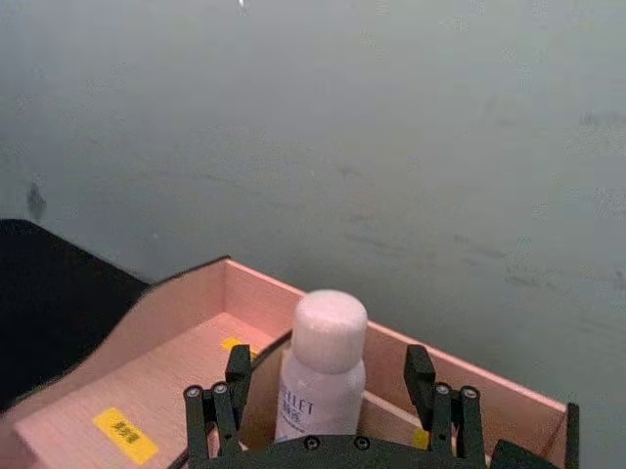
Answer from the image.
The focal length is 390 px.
**Question:** What distance separates the point at (421, 296) from the camera (cm)? Format: JSON
**Answer:** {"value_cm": 34.1}

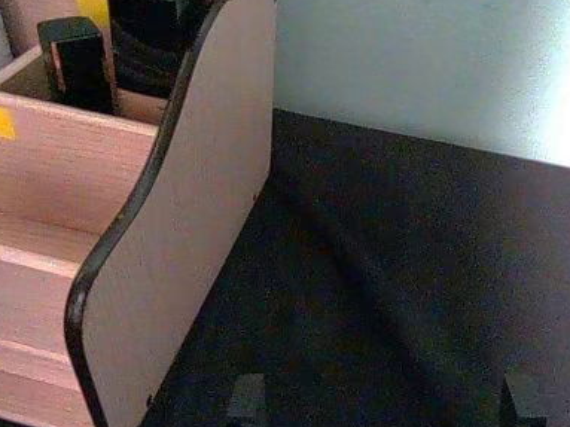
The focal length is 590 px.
**Question:** What distance separates the point at (143, 194) from the camera (cm)? Format: JSON
**Answer:** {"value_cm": 19.7}

